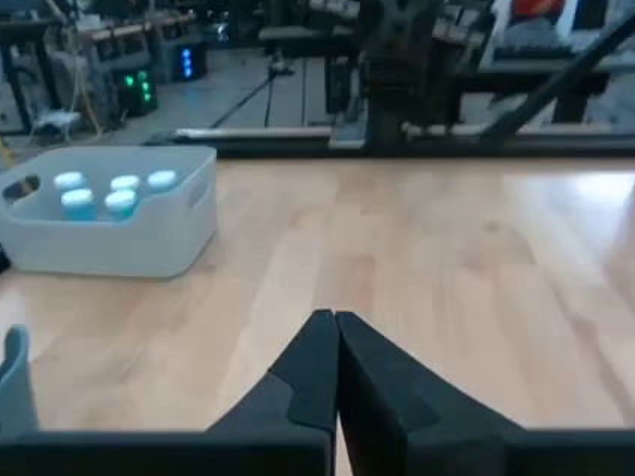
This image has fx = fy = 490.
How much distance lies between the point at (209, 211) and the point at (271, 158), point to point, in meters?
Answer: 0.261 m or so.
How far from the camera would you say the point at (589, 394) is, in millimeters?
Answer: 288 mm, roughly.
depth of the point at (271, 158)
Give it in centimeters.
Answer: Roughly 71.7 cm from the viewpoint.
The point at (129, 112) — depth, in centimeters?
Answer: It's roughly 408.6 cm from the lens.
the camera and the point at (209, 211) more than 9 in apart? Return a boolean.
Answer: True
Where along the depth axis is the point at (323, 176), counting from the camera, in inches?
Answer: I'd estimate 25.1 in.
